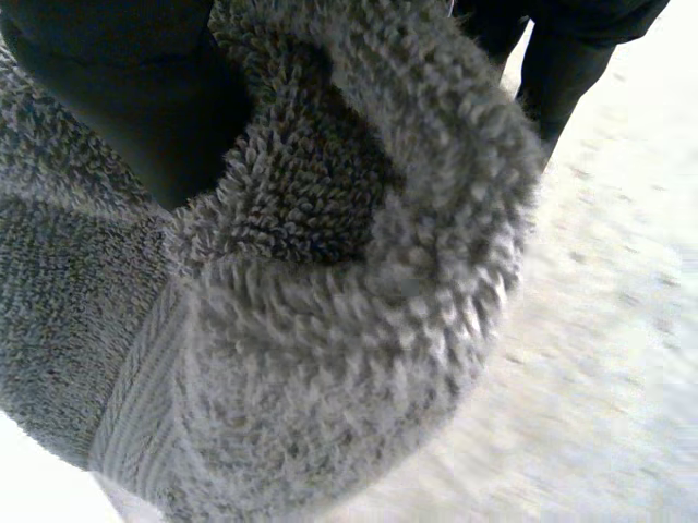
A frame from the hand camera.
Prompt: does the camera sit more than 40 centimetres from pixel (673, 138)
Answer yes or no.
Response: yes

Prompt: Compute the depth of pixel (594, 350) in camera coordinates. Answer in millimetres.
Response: 501 millimetres

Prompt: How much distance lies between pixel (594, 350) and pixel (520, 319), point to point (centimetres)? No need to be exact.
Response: 9 centimetres

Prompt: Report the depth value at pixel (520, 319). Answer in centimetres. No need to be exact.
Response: 51 centimetres

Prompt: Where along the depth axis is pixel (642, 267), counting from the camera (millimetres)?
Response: 524 millimetres

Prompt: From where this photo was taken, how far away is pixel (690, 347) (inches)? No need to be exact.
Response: 20 inches

